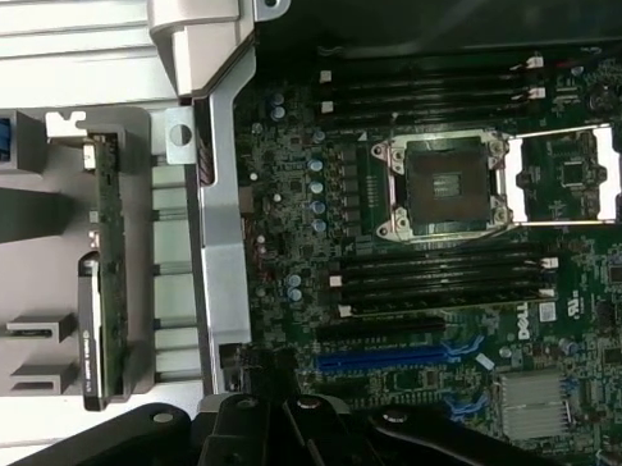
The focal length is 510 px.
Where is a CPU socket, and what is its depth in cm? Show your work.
Position in the image: (446, 177)
Edge pixels: (389, 189), (504, 181)
Size in pixels = sqrt((504 - 389)**2 + (189 - 181)**2) = 115 px
Real size ~ 8.0 cm
Distance = focal length * real size / size in pixels = 510 * 8.0 / 115 = 35.5 cm
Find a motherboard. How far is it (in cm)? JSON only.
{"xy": [442, 209], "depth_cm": 34.9}
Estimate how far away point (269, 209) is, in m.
0.349
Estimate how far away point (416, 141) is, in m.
0.348
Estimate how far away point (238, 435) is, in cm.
9.3
